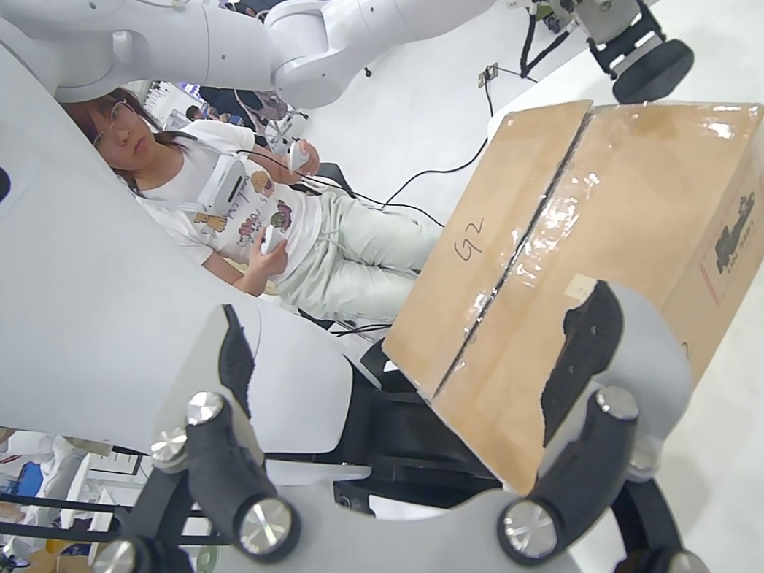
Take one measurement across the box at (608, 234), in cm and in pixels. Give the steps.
Actual size ≈ 30.3 cm
Endpoints: (486, 464), (678, 104)
Apparent size = sqrt((678 - 486)^2 + (464 - 104)^2) = 408 px
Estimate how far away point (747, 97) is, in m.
0.341
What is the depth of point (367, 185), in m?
2.285
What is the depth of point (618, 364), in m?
0.076
